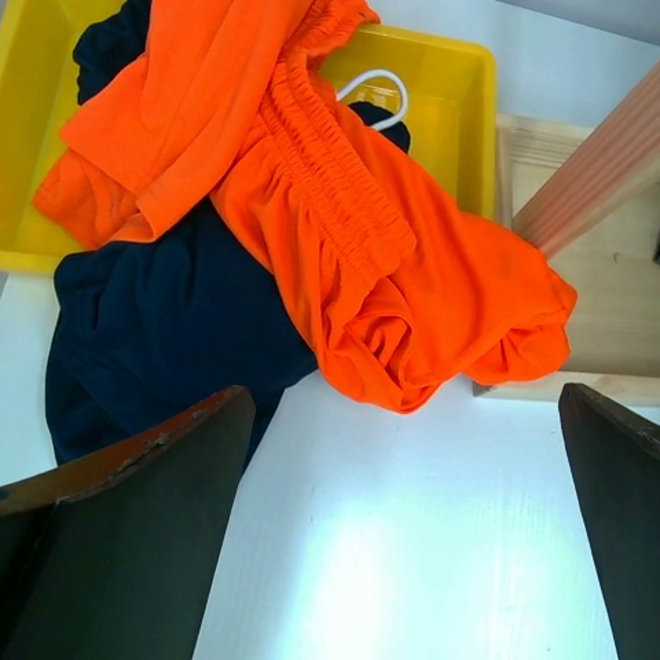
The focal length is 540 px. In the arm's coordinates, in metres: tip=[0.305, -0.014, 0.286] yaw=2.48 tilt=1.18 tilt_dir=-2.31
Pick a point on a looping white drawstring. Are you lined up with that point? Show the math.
Looping white drawstring: at (392, 76)
Going straight down, the gripper lands at: (337, 454)
Error right in the picture ≈ 0.032 m
Error up in the picture ≈ 0.293 m
Picture right, in the arm's axes = (cos(yaw), sin(yaw)) = (cos(2.48), sin(2.48)) = (-0.789, 0.614)
Picture up, in the arm's axes = (-sin(yaw), cos(yaw)) = (-0.614, -0.789)
Move = error right × picture right + error up × picture up = 0.032 × (-0.789, 0.614) + 0.293 × (-0.614, -0.789) = (-0.205, -0.212) m
Target = tip + move = (0.305, -0.014) + (-0.205, -0.212) = (0.100, -0.226) m
Distance to move = √((-0.205)² + (-0.212)²) = 0.295 m
Lined up (within 0.02 m)? 0.295 ≥ 0.02, so no
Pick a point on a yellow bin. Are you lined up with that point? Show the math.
Yellow bin: at (28, 88)
Going straight down, the gripper lands at: (337, 454)
Error right in the picture ≈ -0.240 m
Error up in the picture ≈ 0.262 m
Picture right, in the arm's axes = (cos(yaw), sin(yaw)) = (cos(2.48), sin(2.48)) = (-0.789, 0.614)
Picture up, in the arm's axes = (-sin(yaw), cos(yaw)) = (-0.614, -0.789)
Move = error right × picture right + error up × picture up = -0.240 × (-0.789, 0.614) + 0.262 × (-0.614, -0.789) = (0.028, -0.354) m
Target = tip + move = (0.305, -0.014) + (0.028, -0.354) = (0.333, -0.368) m
Distance to move = √(0.028² + (-0.354)²) = 0.355 m
Lined up (within 0.02 m)? 0.355 ≥ 0.02, so no
